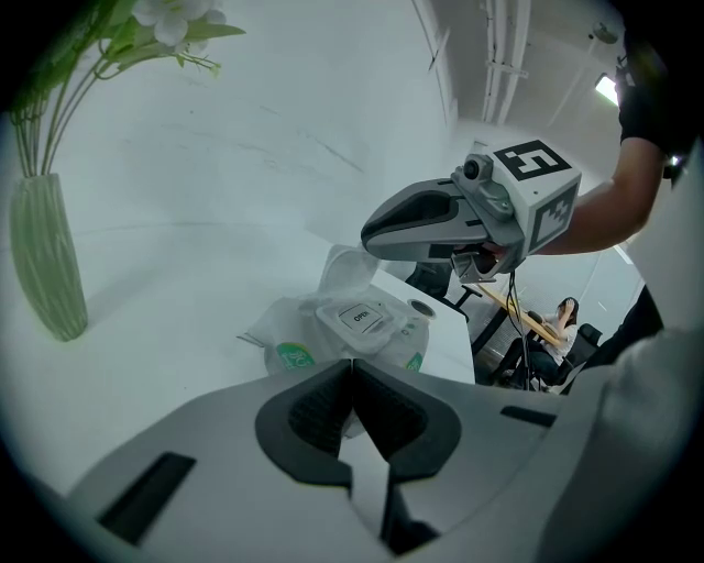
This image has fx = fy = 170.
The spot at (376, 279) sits 41.1 cm from the camera.
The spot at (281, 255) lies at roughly 33.8 cm from the camera.
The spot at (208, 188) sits 29.8 cm from the camera.
